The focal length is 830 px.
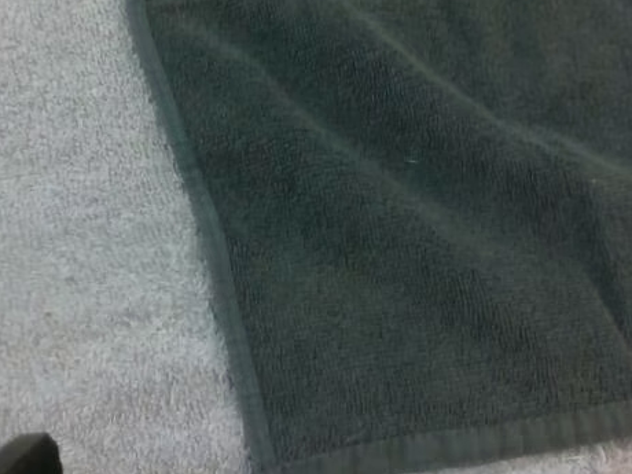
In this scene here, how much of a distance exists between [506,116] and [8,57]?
192mm

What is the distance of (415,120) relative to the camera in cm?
33.2

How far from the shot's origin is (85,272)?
281 mm

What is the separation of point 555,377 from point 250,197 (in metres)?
0.127

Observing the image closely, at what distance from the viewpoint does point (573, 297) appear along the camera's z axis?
31.2 centimetres

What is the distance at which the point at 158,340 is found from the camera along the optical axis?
27.6cm

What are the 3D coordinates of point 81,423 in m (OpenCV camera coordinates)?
(-0.073, 0.058, 0.259)

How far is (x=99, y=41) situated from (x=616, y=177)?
0.209m

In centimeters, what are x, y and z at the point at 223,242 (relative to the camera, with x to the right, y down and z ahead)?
(-3.3, 0.2, 29.4)

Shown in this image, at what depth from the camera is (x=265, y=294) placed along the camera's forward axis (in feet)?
0.943

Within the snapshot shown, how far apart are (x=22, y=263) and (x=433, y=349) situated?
0.467 feet

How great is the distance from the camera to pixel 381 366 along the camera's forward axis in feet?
0.936

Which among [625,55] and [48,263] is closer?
[48,263]

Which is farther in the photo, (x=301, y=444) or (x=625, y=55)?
(x=625, y=55)

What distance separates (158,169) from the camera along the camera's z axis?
0.303 m

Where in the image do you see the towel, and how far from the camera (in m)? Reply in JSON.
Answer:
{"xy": [432, 205], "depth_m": 0.316}

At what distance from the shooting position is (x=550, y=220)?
0.322m
